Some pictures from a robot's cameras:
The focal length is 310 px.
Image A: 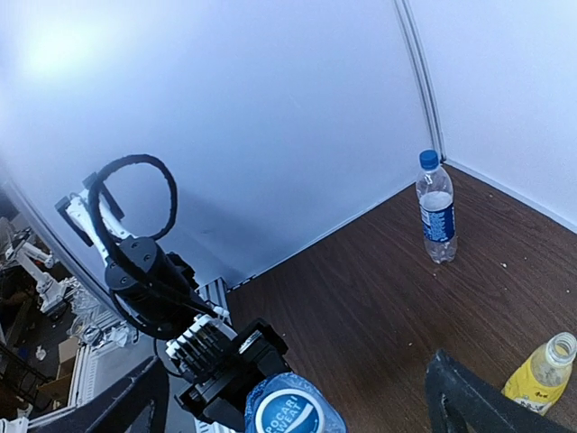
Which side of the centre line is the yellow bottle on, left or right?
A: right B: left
A
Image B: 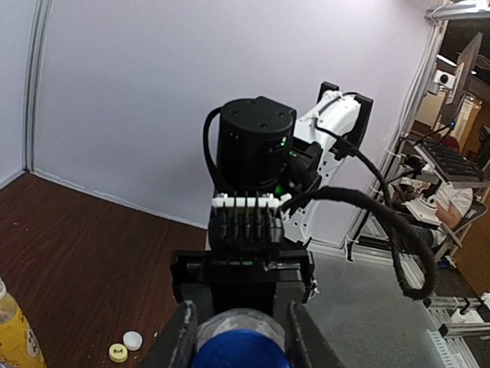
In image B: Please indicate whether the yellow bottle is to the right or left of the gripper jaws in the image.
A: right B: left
B
